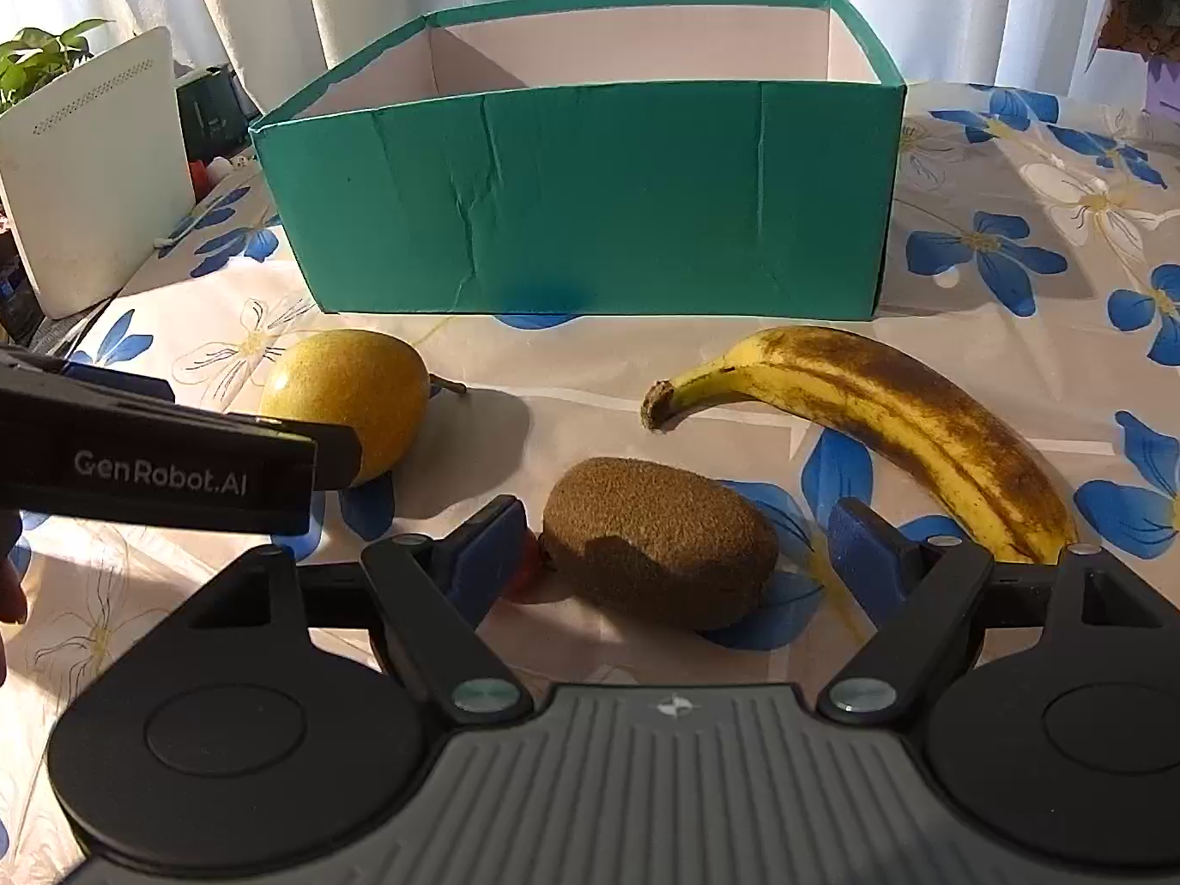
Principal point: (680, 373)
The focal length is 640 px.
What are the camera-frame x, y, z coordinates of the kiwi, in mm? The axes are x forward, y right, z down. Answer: [167, -5, 50]
